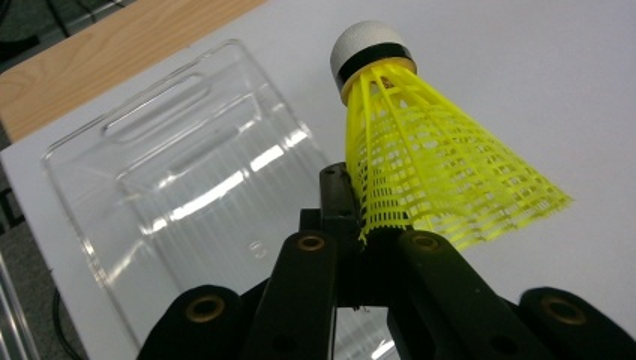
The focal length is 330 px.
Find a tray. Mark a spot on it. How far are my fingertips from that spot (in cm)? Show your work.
Where the fingertips would meet: at (345, 201), depth ~ 11.4 cm
Tray: at (135, 141), depth ~ 29.4 cm
Ahead = object depth - fingertip depth = 29.4 - 11.4 = 18.0 cm
Right of the fingertips ~ -17.5 cm
Down from the fingertips ~ -4.2 cm
Distance = sqrt(ahead**2 + right**2 + down**2) = sqrt(18.0**2 + (-17.5)**2 + (-4.2)**2) = 25.5 cm
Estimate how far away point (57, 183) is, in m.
0.288
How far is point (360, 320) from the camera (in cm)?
26.2
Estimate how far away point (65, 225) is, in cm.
28.2
